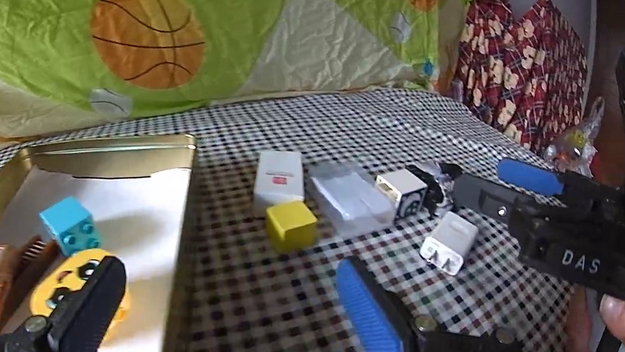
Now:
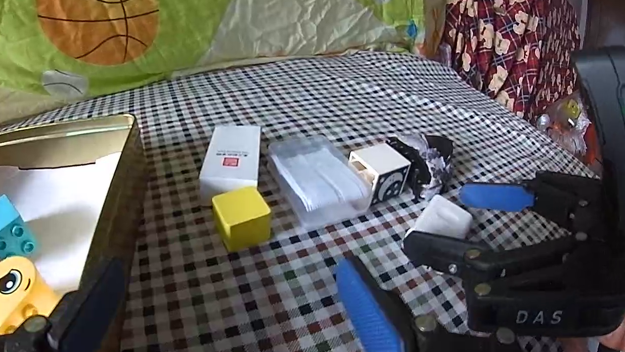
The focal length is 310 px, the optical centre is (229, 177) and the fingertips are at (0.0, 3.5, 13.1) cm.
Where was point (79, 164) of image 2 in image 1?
[134, 177]
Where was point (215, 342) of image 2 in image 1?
[274, 324]
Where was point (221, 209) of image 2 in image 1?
[275, 217]
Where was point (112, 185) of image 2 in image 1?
[188, 192]
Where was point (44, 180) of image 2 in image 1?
[100, 188]
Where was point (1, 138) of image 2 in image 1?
[58, 145]
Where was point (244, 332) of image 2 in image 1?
[298, 316]
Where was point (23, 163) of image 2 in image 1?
[77, 172]
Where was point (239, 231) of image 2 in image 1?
[292, 235]
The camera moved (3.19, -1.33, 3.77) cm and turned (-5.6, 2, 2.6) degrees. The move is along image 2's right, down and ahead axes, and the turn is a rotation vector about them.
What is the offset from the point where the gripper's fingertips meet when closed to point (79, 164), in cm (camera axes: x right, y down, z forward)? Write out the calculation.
In image 1: (134, 177)
Lens distortion: too large to triangulate
Depth ~ 26.4 cm
Right of the camera ~ -14.0 cm
Down from the camera ~ -1.1 cm
From the fingertips = (right, down, depth) - fingertips = (-14.0, -1.1, 26.4) - (0.0, 3.5, 13.1) = (-14.0, -4.6, 13.3) cm
Between the fingers? no
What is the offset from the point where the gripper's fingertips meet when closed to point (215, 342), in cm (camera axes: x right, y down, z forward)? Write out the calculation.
In image 1: (274, 324)
Lens distortion: large, but it has little effect on this depth
Corrected for the turn = (274, 324) rotated by (5.6, -2, -2.6) degrees = (267, 286)
Shift in y = 286 - 342 = -56 px
Pixels from centre = 286 - 177 = 109 px
Depth = (focal length * move down - pixels from centre * move ahead) / shift = (310 * (-1.33) - 109 * 3.77) / (-56) = (-412.3 - 410.93) / (-56) = -823.23 / (-56) = 14.7 cm
Right of the camera ~ -0.7 cm
Down from the camera ~ 8.7 cm
From the fingertips = (right, down, depth) - fingertips = (-0.7, 8.7, 14.7) - (0.0, 3.5, 13.1) = (-0.7, 5.2, 1.6) cm
Between the fingers? no
